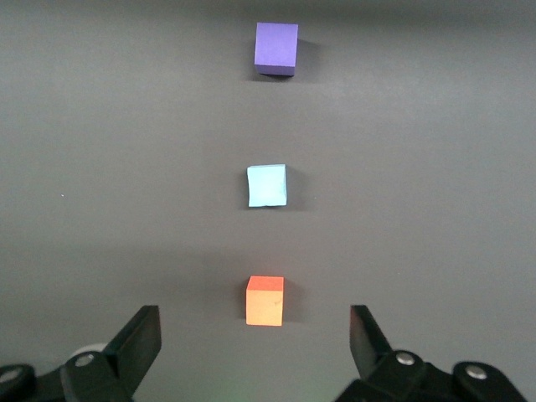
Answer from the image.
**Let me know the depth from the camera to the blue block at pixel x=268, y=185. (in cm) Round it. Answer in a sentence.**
Measured from the camera, the blue block at pixel x=268, y=185 is 54 centimetres away.

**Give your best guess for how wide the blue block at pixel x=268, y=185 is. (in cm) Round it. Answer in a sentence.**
The blue block at pixel x=268, y=185 has a width of 6 centimetres.

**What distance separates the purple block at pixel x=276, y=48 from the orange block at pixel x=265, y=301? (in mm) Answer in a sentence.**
distance from the purple block at pixel x=276, y=48 to the orange block at pixel x=265, y=301 is roughly 400 millimetres

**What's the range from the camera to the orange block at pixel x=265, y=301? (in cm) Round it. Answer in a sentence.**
The orange block at pixel x=265, y=301 lies at roughly 54 centimetres from the camera.

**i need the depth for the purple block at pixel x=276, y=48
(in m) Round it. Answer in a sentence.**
In this image, the depth of the purple block at pixel x=276, y=48 is roughly 0.48 metres.

